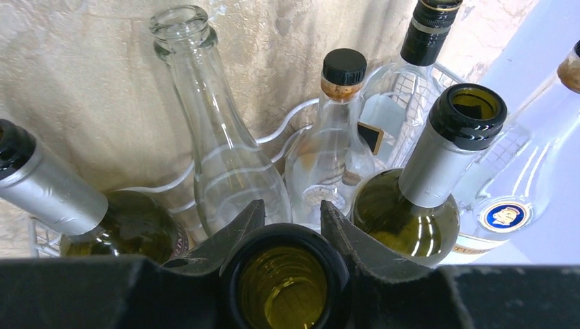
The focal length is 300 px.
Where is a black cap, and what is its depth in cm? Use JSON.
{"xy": [345, 61], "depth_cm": 19.2}
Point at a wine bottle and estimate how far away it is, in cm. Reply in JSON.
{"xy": [405, 212], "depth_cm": 18.4}
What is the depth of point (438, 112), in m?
0.128
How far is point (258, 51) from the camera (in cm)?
21.5
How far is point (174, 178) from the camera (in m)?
0.261
